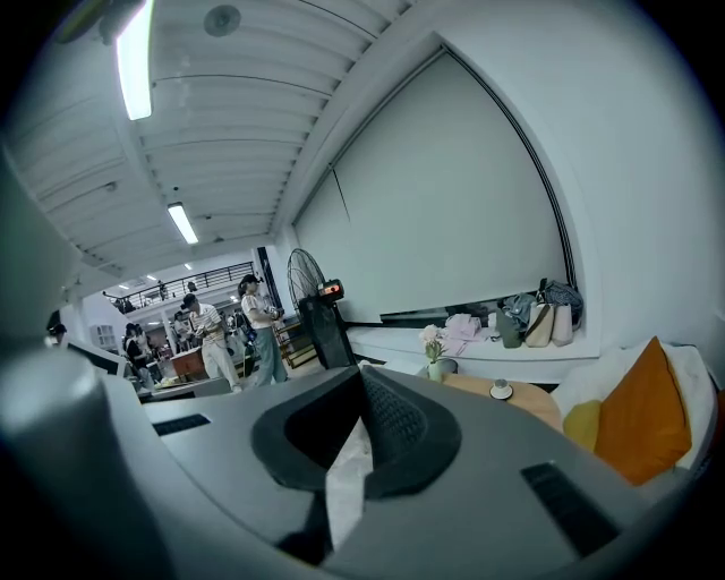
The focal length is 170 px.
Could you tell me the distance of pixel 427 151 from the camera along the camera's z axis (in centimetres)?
106.3

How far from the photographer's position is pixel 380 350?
6.170 ft

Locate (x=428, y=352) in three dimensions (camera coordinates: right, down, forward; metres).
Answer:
(0.300, 0.294, 0.745)

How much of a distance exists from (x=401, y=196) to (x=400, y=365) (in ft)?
4.33

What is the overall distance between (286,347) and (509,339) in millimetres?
3219

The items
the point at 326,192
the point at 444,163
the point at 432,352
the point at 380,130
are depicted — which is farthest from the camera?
the point at 326,192

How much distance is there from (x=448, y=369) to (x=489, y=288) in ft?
2.18

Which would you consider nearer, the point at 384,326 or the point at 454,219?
the point at 454,219

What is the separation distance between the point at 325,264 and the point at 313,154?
1.56m

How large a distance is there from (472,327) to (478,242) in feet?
2.07

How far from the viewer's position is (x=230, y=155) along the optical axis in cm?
141.1

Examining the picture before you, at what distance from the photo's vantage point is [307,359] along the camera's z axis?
2.81 meters

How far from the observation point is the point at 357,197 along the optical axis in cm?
175.1

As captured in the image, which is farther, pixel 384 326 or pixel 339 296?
pixel 384 326

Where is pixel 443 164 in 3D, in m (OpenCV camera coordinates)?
(0.577, -0.912, 1.025)

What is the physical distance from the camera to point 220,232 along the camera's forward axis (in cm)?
289.4

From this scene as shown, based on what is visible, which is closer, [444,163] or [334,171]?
[444,163]

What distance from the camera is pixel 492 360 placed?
0.94 m

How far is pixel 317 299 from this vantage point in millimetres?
1230

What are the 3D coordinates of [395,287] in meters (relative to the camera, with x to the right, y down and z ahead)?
(0.320, -0.026, 1.715)

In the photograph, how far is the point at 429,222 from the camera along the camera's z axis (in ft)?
4.13

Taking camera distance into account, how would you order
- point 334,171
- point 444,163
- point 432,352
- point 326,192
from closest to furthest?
1. point 432,352
2. point 444,163
3. point 334,171
4. point 326,192

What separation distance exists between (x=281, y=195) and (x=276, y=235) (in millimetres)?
1205
